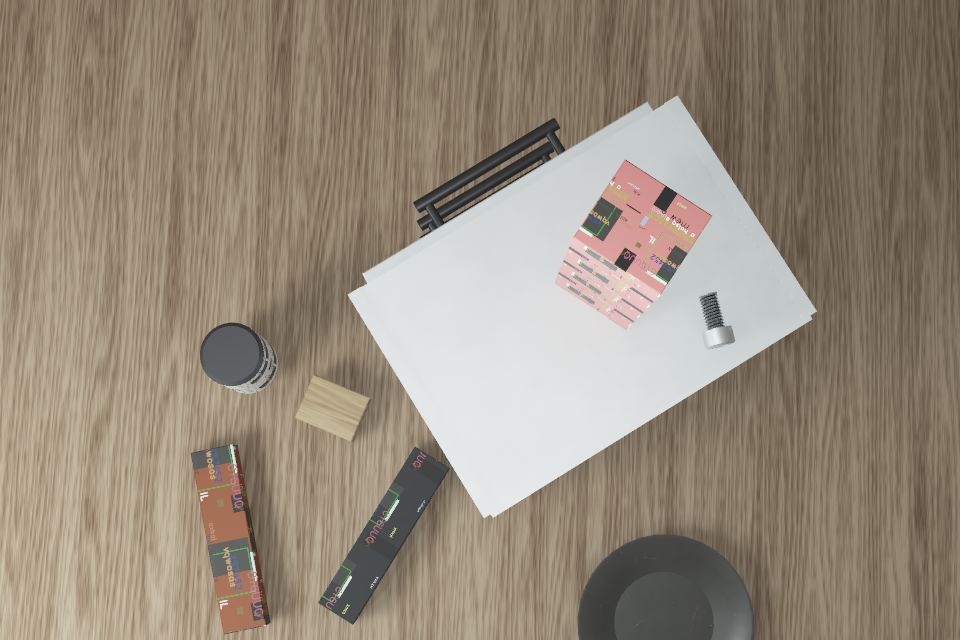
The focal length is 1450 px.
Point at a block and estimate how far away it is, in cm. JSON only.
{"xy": [333, 408], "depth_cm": 157.3}
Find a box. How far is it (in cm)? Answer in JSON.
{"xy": [230, 539], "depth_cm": 155.5}
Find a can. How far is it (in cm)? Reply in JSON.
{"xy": [238, 358], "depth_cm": 149.0}
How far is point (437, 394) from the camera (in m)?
1.172
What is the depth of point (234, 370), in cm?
148.9
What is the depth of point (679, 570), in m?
1.583
